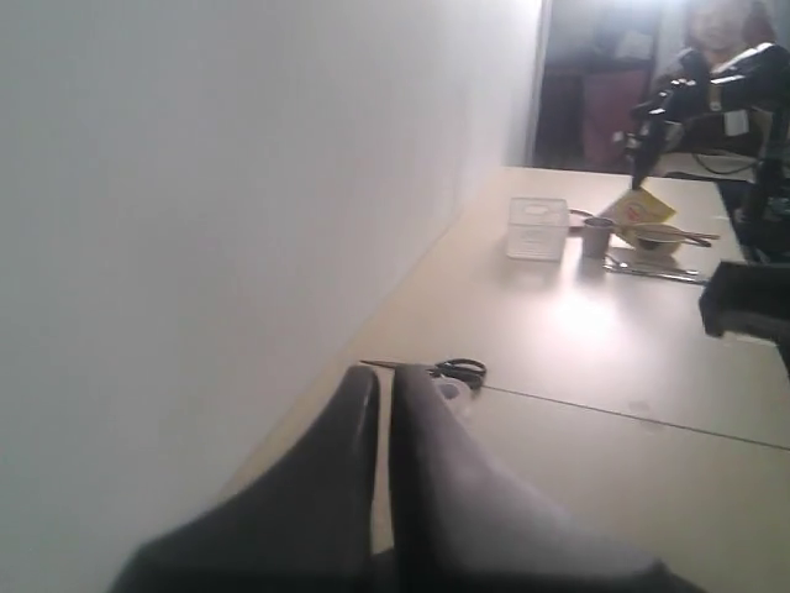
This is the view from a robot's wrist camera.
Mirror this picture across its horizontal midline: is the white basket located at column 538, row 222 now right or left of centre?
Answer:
Right.
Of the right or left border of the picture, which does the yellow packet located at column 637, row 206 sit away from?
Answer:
Left.
